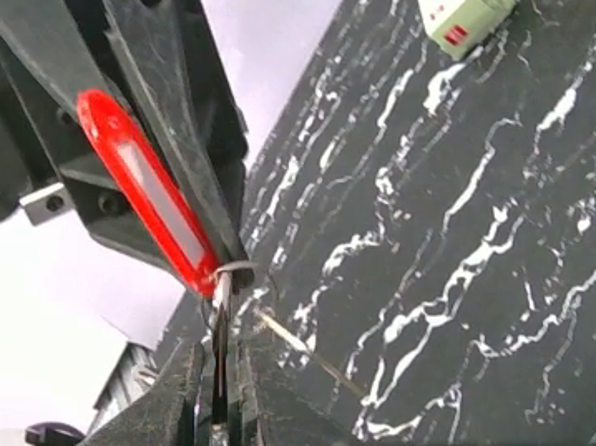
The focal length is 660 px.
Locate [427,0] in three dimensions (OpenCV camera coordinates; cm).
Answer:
(9.6, -16.6, 51.0)

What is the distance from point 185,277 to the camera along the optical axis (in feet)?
0.45

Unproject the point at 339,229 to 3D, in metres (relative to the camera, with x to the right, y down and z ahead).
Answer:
(0.032, 0.006, 0.528)

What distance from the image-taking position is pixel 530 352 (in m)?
0.33

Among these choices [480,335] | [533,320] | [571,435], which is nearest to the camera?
[571,435]

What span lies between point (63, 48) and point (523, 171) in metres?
0.30

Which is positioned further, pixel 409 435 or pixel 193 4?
pixel 409 435

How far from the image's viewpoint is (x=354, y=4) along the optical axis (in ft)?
2.33

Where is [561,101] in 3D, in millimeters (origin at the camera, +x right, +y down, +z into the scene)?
(152, -70, 399)

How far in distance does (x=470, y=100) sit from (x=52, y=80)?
1.181ft

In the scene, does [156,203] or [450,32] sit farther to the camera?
[450,32]

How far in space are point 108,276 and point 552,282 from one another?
1.770 feet

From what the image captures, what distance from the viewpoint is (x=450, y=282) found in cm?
40.1

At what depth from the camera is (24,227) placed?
699 mm

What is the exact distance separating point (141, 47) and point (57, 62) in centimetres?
2.2

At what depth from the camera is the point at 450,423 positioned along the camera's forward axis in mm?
350

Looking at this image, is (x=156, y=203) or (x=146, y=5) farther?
(x=146, y=5)

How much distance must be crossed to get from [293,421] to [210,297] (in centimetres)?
5.6

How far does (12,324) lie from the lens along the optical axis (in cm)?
72.2

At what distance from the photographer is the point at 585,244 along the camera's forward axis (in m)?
0.34

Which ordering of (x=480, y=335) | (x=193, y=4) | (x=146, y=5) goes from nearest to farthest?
(x=146, y=5)
(x=193, y=4)
(x=480, y=335)

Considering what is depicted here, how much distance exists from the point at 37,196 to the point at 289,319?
0.34 metres

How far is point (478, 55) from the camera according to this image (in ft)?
1.60
